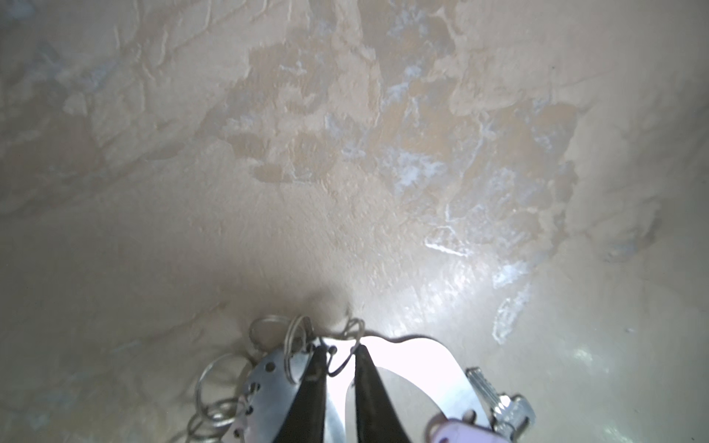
The depth of point (418, 292) is 114mm.
A string stretched from point (624, 74) to point (418, 292) would measure 146mm.
From the lens, point (409, 115) is about 105mm away.
From the viewpoint of this photo, point (84, 277) is 88mm away.
The range from the camera to point (328, 54) is 96mm.
Point (301, 390) sits 72mm from the camera.
Along the camera's viewing axis, point (58, 359) is 89mm out.
The z-distance from the camera to point (624, 74) is 124mm.
